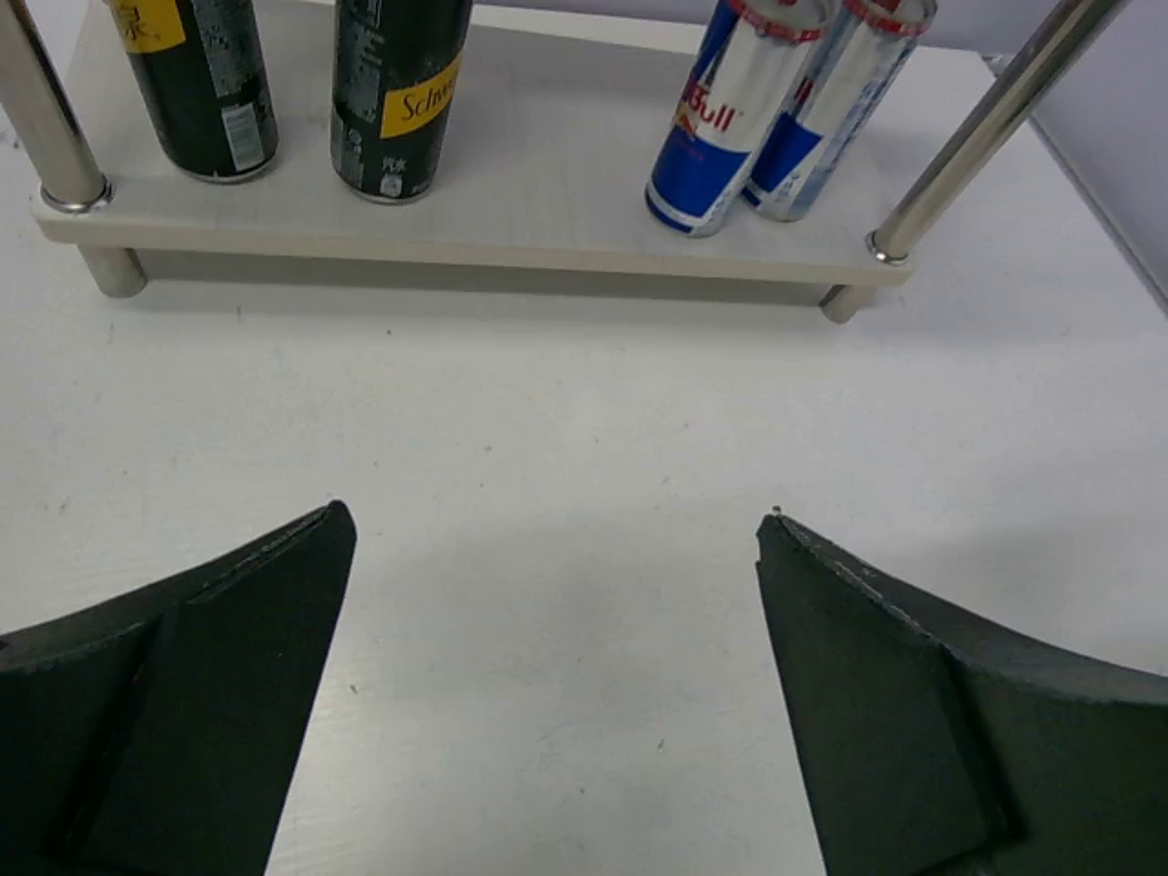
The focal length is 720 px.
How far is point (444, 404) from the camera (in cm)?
41.2
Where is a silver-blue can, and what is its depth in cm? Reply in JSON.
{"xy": [756, 46], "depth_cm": 32.6}
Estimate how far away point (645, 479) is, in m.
0.42
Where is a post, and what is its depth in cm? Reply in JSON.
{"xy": [75, 187], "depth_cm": 33.0}
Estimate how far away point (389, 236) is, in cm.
37.7
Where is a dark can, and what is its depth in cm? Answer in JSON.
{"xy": [398, 46], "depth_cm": 30.5}
